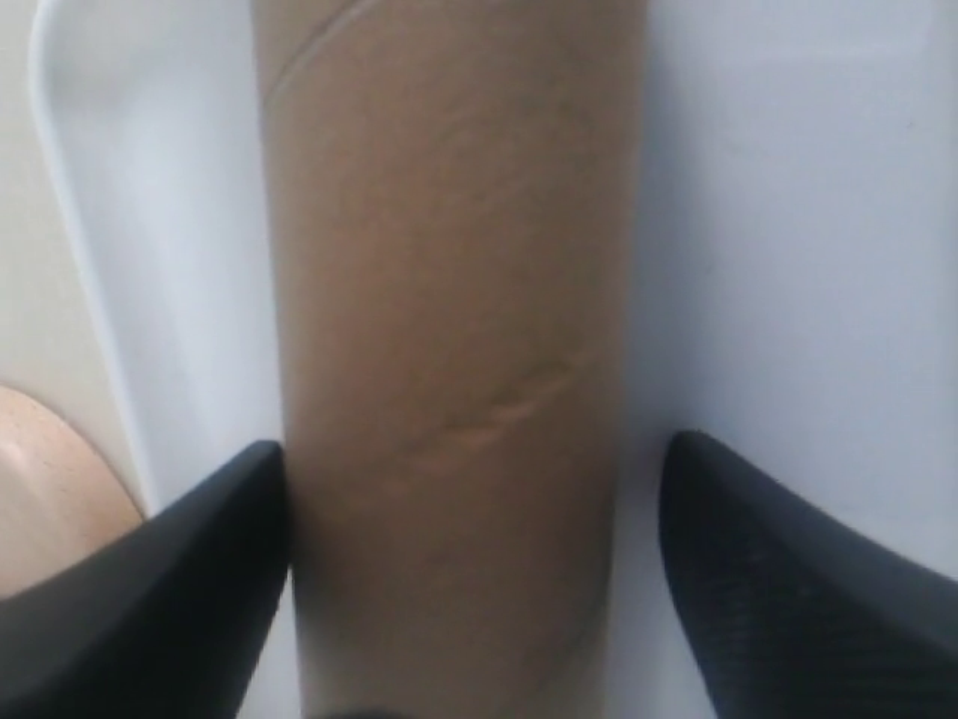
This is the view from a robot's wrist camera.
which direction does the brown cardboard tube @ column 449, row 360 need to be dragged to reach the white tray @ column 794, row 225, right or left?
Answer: Right
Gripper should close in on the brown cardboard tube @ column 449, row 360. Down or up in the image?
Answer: Up
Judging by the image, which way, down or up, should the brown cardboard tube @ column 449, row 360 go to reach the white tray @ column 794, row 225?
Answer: Up
